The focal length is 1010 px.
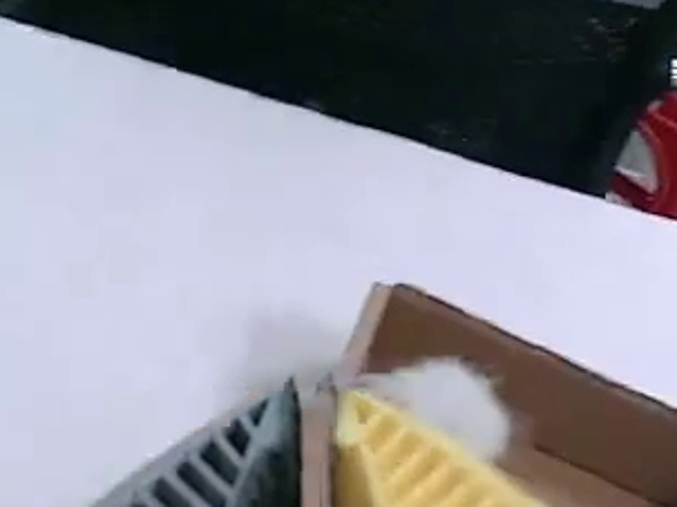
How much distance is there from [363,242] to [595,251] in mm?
128

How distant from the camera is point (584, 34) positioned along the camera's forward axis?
2.921 feet

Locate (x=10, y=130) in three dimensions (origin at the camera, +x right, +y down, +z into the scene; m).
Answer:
(-0.142, -0.053, 0.439)

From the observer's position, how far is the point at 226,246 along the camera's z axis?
1.397ft

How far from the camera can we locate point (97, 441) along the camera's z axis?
33.2cm

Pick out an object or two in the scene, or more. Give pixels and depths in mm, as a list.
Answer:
- box (624, 458): 378 mm

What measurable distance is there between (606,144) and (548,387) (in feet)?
2.124

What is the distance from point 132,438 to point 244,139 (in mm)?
194

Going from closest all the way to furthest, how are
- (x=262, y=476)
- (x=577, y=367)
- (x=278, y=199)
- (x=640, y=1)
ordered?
1. (x=262, y=476)
2. (x=577, y=367)
3. (x=278, y=199)
4. (x=640, y=1)

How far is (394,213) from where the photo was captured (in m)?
0.480

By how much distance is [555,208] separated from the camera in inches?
20.56

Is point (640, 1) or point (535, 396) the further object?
point (640, 1)

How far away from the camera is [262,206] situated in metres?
0.454

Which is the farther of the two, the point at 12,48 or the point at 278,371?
the point at 12,48

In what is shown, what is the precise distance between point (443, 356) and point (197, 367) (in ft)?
0.298

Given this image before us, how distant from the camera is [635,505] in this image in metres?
0.379

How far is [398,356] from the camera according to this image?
1.255ft

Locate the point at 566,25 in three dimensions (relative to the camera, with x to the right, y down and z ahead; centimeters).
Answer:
(20.2, -20.2, 88.3)
